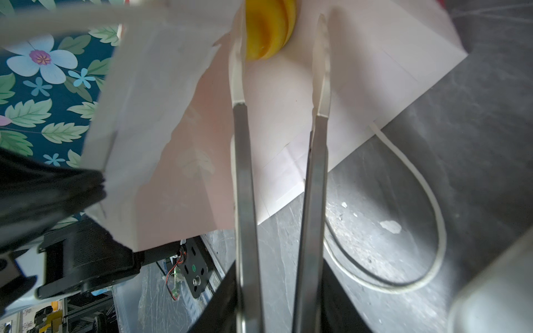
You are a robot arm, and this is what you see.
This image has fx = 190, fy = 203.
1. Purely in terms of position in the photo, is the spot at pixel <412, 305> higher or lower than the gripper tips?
lower
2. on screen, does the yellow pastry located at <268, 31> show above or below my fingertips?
above
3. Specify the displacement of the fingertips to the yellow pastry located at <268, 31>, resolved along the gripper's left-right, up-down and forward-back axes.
left 0.007 m; up 0.109 m; forward 0.132 m
